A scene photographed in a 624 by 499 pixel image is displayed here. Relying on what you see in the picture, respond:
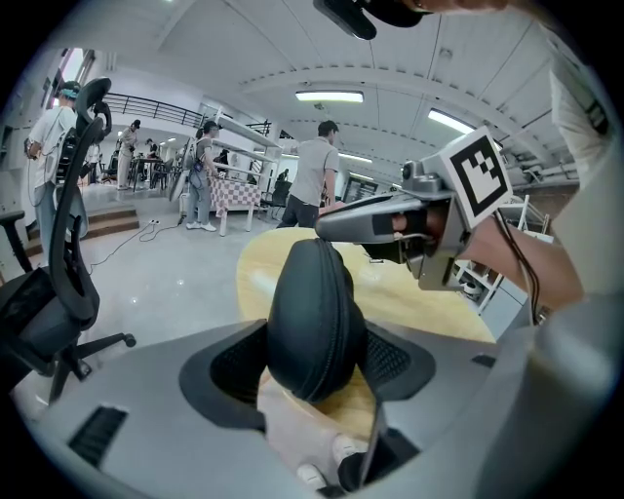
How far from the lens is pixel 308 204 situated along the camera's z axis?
4.451 feet

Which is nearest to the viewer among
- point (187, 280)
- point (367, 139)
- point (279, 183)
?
point (187, 280)

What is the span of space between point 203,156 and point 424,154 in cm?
485.5

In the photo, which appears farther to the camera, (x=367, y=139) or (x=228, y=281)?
(x=367, y=139)

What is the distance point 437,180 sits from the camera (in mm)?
102

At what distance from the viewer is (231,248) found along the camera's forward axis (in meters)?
1.741

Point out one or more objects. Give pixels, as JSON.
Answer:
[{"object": "case", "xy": [314, 322]}]

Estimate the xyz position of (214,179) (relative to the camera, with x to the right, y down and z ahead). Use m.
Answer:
(-1.320, -0.934, 1.721)

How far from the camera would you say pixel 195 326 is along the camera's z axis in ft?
2.402

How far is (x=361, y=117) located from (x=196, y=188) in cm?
353.4

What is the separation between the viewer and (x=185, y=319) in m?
0.739

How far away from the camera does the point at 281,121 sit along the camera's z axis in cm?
342.4

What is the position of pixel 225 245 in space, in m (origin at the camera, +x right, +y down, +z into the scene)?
(-1.101, -0.030, 1.757)

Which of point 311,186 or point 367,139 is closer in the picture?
point 311,186

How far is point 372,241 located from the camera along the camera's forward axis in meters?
0.131

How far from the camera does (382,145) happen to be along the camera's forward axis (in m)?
3.568

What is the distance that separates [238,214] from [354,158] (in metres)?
4.041

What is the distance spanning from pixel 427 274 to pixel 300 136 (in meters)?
5.732
